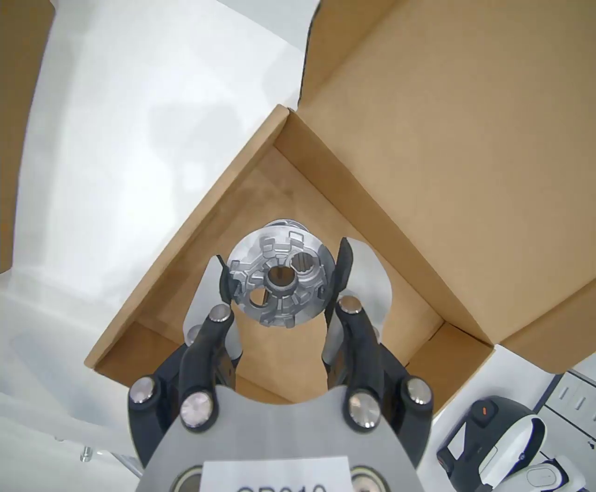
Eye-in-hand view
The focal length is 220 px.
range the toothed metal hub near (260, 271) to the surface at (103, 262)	17 cm.
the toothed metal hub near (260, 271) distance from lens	11 cm.
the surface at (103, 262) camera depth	19 cm.
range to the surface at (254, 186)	20 cm.
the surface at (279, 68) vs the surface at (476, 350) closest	The surface at (279, 68).
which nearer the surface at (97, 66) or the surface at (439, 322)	The surface at (97, 66).
